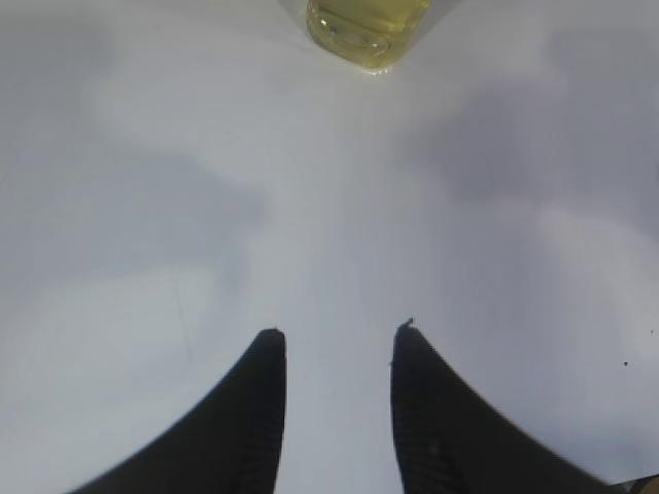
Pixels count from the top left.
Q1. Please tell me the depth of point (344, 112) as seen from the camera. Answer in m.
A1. The camera is 0.300 meters from point (344, 112).

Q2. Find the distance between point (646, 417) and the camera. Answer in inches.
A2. Its depth is about 12.2 inches.

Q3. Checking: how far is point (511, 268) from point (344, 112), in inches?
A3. Close to 5.4 inches.

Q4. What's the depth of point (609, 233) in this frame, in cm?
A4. Estimated at 31.2 centimeters.

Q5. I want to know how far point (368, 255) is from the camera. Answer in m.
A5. That's 0.297 meters.

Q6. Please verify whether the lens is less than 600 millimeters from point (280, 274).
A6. yes

